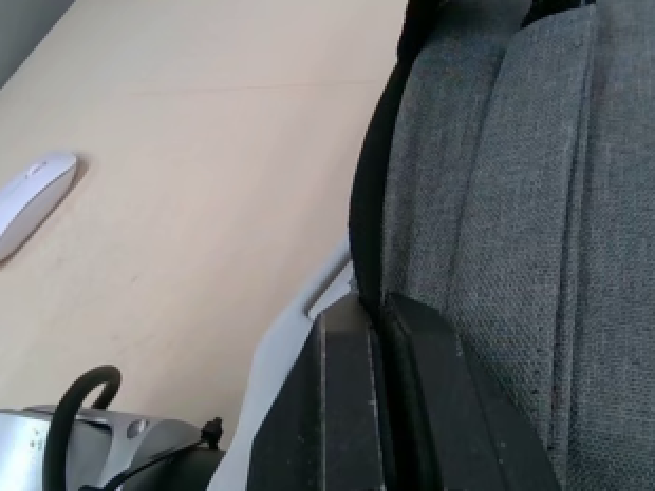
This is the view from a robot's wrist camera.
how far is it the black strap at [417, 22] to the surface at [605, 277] Around 7.7 cm, point to point.
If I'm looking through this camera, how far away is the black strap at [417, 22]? Looks like 13.9 cm.
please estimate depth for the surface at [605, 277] The surface at [605, 277] sits about 9.6 cm away.
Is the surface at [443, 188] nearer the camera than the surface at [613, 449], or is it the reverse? The surface at [613, 449] is the nearer one.
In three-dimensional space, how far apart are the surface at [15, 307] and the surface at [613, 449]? roughly 39.2 cm
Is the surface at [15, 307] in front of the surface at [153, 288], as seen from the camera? Nope.
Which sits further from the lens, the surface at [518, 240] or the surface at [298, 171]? the surface at [298, 171]
